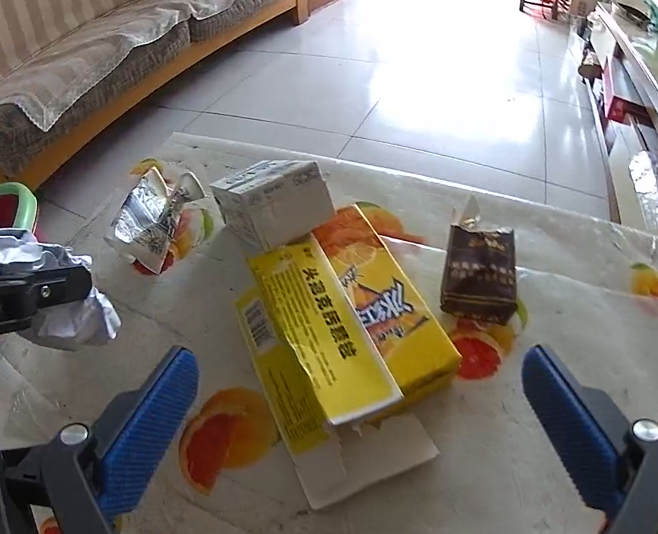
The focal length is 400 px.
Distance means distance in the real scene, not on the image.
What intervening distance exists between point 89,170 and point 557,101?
177.7 centimetres

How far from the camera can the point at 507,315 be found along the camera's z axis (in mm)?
228

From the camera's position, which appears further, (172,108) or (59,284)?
(172,108)

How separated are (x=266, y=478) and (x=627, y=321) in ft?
0.86

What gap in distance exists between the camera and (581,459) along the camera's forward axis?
6.8 cm

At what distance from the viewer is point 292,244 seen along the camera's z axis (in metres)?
0.23

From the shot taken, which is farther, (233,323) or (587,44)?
(587,44)

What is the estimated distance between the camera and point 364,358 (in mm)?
190

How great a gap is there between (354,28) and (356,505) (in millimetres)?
2199

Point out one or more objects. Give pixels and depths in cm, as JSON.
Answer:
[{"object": "fruit-print cloth", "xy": [429, 508], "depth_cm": 17.7}, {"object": "dark brown packet", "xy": [476, 268], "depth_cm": 24.1}, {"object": "striped sofa", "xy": [105, 23], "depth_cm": 115.8}, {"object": "torn yellow box", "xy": [337, 341], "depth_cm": 19.6}]

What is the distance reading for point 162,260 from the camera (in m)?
0.28

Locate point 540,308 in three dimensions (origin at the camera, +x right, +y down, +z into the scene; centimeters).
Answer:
(14.5, 3.1, 24.7)

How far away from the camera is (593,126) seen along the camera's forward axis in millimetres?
1188

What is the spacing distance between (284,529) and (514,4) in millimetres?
3340

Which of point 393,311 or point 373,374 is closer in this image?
point 373,374

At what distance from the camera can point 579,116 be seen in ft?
4.03

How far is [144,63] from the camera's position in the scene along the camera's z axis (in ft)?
3.61

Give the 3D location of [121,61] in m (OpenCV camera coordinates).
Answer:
(-0.673, -0.626, 1.016)
